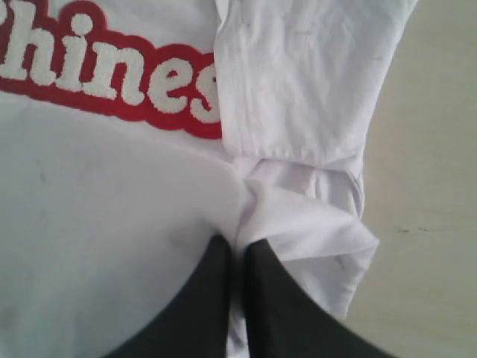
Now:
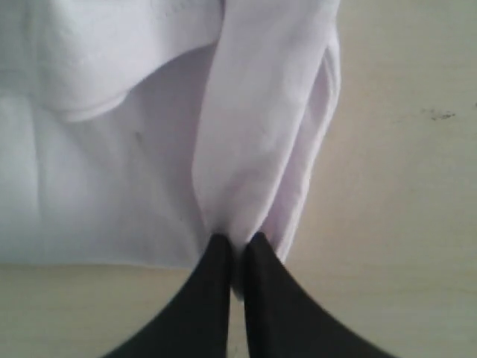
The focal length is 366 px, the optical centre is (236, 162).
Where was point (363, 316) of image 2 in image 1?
[358, 329]
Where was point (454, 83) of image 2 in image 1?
[407, 219]
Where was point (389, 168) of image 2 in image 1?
[376, 252]
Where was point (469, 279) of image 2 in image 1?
[413, 316]
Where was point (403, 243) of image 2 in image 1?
[381, 291]
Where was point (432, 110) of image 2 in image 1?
[397, 229]
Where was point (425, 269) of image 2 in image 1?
[391, 307]
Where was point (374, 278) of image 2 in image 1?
[365, 308]
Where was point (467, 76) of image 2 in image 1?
[413, 217]
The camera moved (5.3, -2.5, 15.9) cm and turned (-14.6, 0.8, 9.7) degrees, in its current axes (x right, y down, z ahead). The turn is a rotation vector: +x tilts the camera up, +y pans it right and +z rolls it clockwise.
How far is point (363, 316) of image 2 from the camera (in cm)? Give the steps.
In image 1: (358, 329)
Lens distortion: small
Corrected for the turn = (358, 329) rotated by (14.6, -0.8, -9.7) degrees = (361, 206)
Parallax in y = 206 − 316 = -110 px
Pixels from centre = 206 − 162 = 44 px
Depth = (focal length × move down − pixels from centre × move ahead) ÷ parallax = (366 × (-2.5) − 44 × 15.9) ÷ (-110) = (-915 − 699.6) ÷ (-110) = -1614.6 ÷ (-110) = 14.7 cm
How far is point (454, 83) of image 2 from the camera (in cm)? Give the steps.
In image 1: (407, 219)
Lens distortion: small
Corrected for the turn = (407, 219) rotated by (14.6, -0.8, -9.7) degrees = (401, 96)
Parallax in x = 401 − 454 = -53 px
Pixels from centre = 401 − 236 = 165 px
Depth = (focal length × move right − pixels from centre × move ahead) ÷ parallax = (366 × 5.3 − 165 × 15.9) ÷ (-53) = (1939.8 − 2623.5) ÷ (-53) = -683.7 ÷ (-53) = 12.9 cm
